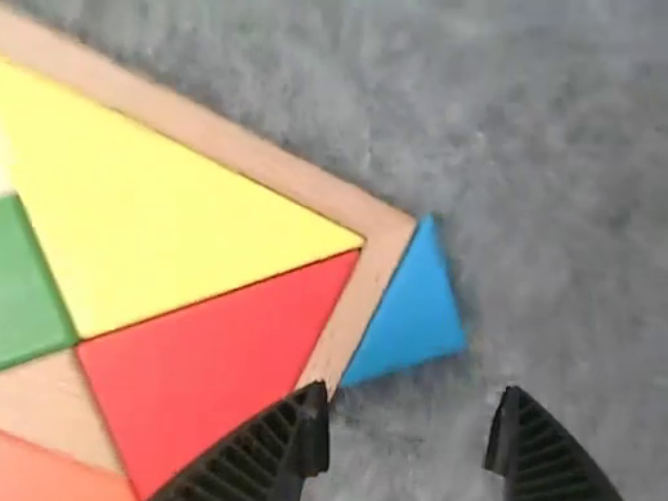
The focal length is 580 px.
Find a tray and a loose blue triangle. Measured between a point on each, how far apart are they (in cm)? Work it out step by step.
Tray: pixel (207, 141), depth ≈ 14.0 cm
Loose blue triangle: pixel (407, 309), depth ≈ 15.1 cm
Offset in the image plane ≈ 6.3 cm
Depth offset = 15.1 - 14.0 = 1.1 cm
Total distance = sqrt(offset in the image plane^2 + depth offset^2) = sqrt(6.3^2 + 1.1^2) = 6.4 cm
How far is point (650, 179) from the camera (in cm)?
16.3
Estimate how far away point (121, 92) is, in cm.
13.6
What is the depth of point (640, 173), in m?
0.162
